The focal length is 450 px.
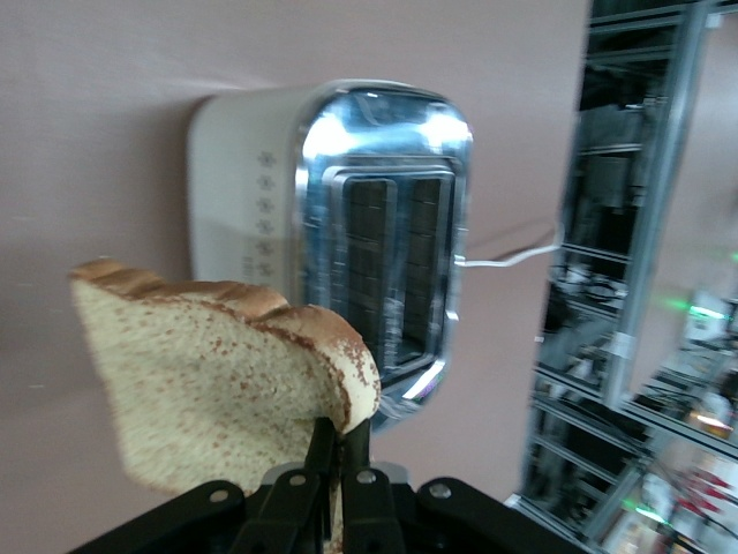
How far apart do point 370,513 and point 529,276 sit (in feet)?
2.518

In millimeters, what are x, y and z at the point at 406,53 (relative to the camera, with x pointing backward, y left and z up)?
(-494, -39, 250)

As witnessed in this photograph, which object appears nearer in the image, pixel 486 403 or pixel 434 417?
pixel 434 417

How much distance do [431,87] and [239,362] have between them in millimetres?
470

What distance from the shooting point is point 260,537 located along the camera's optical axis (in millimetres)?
88

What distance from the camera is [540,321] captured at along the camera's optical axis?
0.883 metres

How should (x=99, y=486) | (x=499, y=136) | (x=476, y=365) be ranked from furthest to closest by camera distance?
(x=476, y=365)
(x=499, y=136)
(x=99, y=486)

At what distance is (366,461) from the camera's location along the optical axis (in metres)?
0.130

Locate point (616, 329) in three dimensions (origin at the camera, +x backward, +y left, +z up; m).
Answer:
(-1.437, -0.793, -0.164)

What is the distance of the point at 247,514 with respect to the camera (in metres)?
0.110

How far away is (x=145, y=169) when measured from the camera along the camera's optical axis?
1.145 feet

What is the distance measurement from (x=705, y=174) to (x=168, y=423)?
1737 mm

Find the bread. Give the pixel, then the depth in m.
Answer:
[218, 387], 0.167 m

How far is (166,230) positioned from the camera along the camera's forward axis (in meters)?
0.371

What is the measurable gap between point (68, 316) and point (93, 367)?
48 millimetres

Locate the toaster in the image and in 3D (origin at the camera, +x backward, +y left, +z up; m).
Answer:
(369, 244), at (-0.303, 0.001, 0.023)

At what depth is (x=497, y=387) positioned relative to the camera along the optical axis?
2.742 feet

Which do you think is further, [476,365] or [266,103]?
[476,365]

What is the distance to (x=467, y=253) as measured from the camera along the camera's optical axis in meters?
0.665
